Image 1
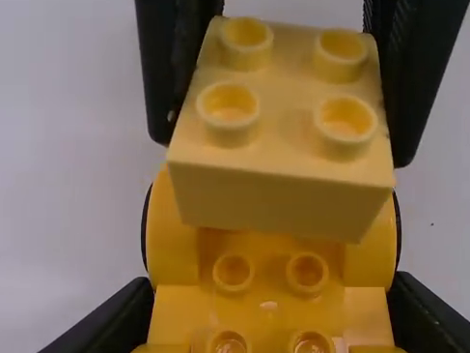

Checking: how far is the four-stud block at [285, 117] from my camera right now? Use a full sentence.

In camera coordinates, the four-stud block at [285, 117] has a depth of 5.7 cm.

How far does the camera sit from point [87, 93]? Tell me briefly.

The camera is separated from point [87, 93] by 15.5 cm.

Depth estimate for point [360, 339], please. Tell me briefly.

In camera coordinates, point [360, 339] has a depth of 7.2 cm.

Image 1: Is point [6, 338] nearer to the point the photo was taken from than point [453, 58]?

yes

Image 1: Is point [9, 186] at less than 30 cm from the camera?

yes

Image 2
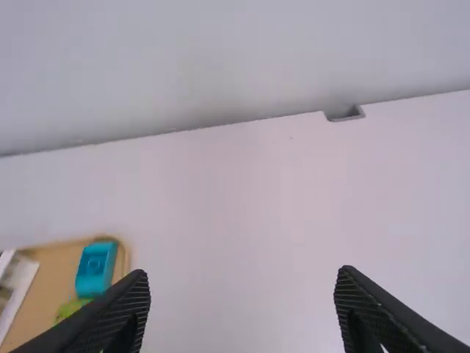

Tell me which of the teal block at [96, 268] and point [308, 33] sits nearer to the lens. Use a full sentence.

Of the teal block at [96, 268] and point [308, 33], the lower depth value goes to the teal block at [96, 268].

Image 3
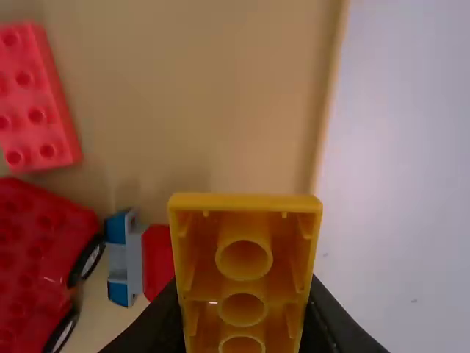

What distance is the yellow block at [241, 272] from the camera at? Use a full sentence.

From the viewpoint of this photo, the yellow block at [241, 272] is 7.3 cm away.

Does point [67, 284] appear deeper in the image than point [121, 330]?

no

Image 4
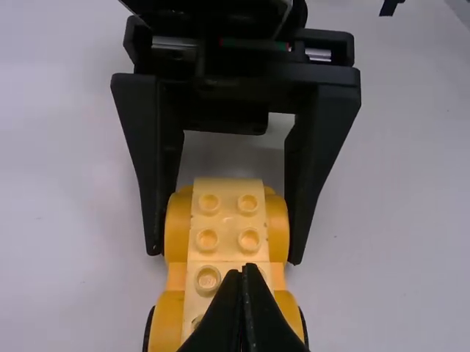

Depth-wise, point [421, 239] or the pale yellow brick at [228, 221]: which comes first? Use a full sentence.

Out of point [421, 239] and the pale yellow brick at [228, 221], closest to the camera is the pale yellow brick at [228, 221].

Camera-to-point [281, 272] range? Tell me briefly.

In camera coordinates, point [281, 272] has a depth of 12.2 cm.

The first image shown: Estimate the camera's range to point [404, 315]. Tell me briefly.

The depth of point [404, 315] is 7.3 cm.

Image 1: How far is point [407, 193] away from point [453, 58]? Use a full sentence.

The segment joining point [407, 193] and point [453, 58] has a length of 8.4 cm.

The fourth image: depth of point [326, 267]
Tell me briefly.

The camera sees point [326, 267] at a depth of 15.0 cm.

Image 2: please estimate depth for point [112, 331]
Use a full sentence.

Relative to the camera, point [112, 331] sits at a depth of 6.9 cm.

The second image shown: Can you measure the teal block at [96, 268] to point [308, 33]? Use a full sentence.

In the real scene, the teal block at [96, 268] and point [308, 33] are separated by 41.0 cm, point to point.

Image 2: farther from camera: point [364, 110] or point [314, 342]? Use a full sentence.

Depth comparison of point [364, 110] and point [314, 342]: the farther is point [364, 110].

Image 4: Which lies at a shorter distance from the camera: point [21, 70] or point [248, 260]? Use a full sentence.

Comparing point [21, 70] with point [248, 260], the nearer to the camera is point [248, 260].

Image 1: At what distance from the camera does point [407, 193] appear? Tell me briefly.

Point [407, 193] appears at a camera distance of 12.2 cm.

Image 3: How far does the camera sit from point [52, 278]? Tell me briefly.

The distance from the camera to point [52, 278] is 12.9 cm.

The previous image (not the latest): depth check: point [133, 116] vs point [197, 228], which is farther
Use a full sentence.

Depth comparison of point [133, 116] and point [197, 228]: the farther is point [133, 116].

